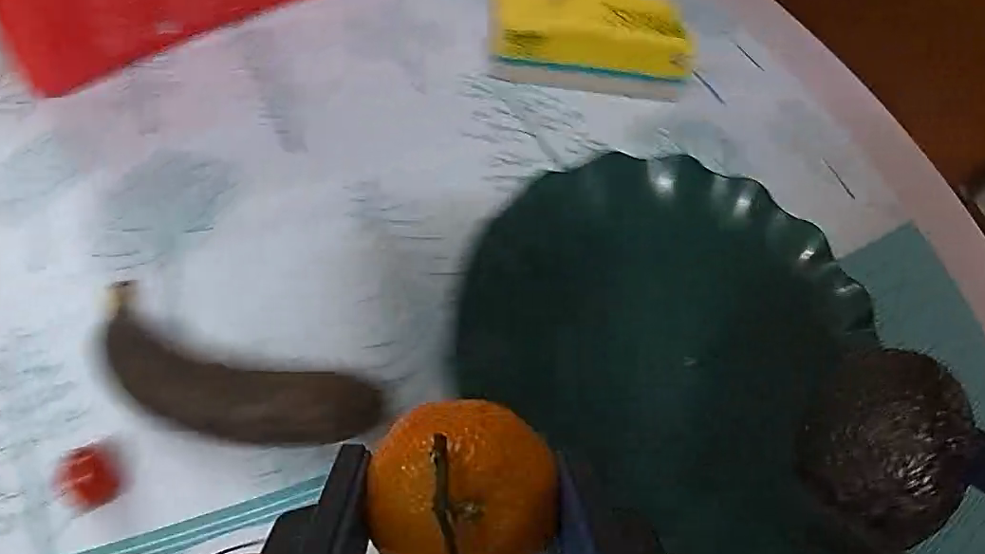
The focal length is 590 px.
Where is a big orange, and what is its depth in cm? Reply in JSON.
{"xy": [458, 479], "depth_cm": 10.2}
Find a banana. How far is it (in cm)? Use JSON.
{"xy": [200, 394], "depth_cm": 21.3}
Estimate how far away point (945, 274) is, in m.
0.32
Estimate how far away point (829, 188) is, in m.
0.34
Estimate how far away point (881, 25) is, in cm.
121.3
